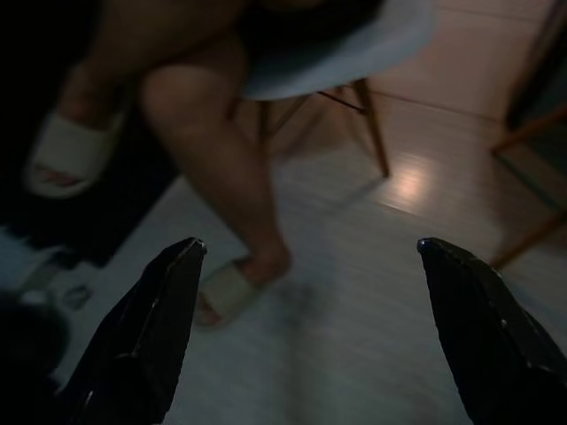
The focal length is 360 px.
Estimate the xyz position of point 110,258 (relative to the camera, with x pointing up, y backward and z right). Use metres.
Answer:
(-0.123, -0.922, -0.443)

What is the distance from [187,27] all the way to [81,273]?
0.760m

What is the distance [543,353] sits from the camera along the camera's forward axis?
6.9 centimetres

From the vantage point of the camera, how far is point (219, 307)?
2.482 ft

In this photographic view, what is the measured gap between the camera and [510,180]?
0.943m

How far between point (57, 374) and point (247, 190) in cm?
64.0

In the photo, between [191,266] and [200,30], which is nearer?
[191,266]

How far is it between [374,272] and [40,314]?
0.755 m

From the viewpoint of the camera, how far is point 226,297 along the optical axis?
0.758m

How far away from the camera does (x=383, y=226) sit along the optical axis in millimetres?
913

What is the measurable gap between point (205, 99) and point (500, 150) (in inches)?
33.18

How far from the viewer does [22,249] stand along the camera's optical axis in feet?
2.677

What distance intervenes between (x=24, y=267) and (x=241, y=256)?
0.495 meters

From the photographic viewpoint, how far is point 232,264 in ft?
2.575

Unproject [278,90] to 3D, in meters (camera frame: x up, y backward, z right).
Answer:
(0.191, -0.583, -0.011)

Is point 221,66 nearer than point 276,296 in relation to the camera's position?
Yes

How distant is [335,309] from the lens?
0.824 m

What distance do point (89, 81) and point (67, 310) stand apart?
585mm

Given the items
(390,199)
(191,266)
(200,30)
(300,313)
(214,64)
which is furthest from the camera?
(390,199)

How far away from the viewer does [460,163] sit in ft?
3.226

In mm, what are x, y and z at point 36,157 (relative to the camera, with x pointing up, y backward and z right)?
(90, -618, -421)

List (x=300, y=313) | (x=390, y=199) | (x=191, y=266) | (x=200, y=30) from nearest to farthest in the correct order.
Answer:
(x=191, y=266)
(x=200, y=30)
(x=300, y=313)
(x=390, y=199)

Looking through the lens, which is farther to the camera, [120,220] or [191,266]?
[120,220]
